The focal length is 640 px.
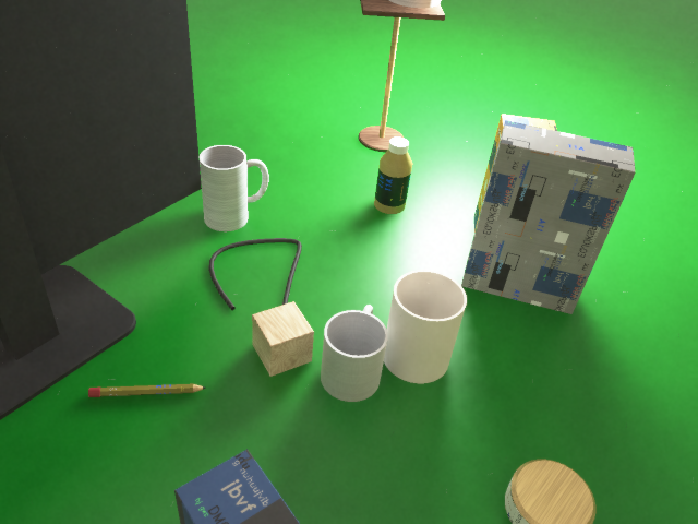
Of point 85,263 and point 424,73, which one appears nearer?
point 85,263

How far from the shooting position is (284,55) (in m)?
1.463

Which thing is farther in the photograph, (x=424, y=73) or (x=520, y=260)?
(x=424, y=73)

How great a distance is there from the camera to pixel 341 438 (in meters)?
0.709

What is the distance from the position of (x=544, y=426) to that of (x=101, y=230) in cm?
58.3

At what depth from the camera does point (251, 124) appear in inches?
47.68

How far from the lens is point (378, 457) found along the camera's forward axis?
0.694 m

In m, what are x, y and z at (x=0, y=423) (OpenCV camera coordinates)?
(-0.376, 0.174, 0.687)

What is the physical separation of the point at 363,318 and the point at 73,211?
14.16 inches

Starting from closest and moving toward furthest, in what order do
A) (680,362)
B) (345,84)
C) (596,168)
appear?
(596,168) → (680,362) → (345,84)

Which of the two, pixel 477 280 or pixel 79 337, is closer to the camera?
pixel 79 337

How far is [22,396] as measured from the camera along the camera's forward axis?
70.2 cm

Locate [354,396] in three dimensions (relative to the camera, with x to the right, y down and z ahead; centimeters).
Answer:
(0.7, 15.7, 74.2)

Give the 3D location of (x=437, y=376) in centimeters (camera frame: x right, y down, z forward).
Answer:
(10.9, 13.9, 77.8)

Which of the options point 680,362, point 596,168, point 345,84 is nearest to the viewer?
point 596,168

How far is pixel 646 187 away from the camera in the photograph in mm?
1163

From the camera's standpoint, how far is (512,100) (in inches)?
54.49

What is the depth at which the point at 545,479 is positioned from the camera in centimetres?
65.2

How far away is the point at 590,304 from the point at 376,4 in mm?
564

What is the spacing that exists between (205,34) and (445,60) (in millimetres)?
574

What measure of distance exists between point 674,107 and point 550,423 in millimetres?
997

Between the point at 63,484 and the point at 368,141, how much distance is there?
77.6cm

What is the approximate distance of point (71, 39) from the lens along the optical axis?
25.14 inches
